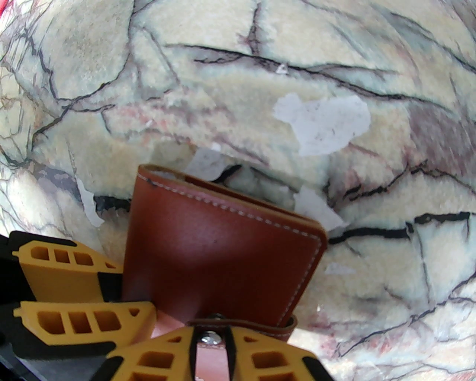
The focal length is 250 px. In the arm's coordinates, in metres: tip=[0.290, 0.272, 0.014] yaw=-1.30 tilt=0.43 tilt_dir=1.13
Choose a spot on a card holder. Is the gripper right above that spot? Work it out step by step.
Card holder: at (209, 249)
Going straight down, the gripper lands at: (220, 316)
Offset right in the picture ≈ -0.004 m
Offset up in the picture ≈ 0.029 m
Picture right, in the arm's axes = (cos(yaw), sin(yaw)) = (cos(-1.30), sin(-1.30)) = (0.267, -0.964)
Picture up, in the arm's axes = (-sin(yaw), cos(yaw)) = (0.964, 0.267)
Move = offset right × picture right + offset up × picture up = -0.004 × (0.267, -0.964) + 0.029 × (0.964, 0.267) = (0.027, 0.012) m
Goal = tip + move = (0.290, 0.272) + (0.027, 0.012) = (0.317, 0.284) m
Length of the move = √(0.027² + 0.012²) = 0.030 m
Lined up (within 0.02 m)? 0.030 ≥ 0.02, so no
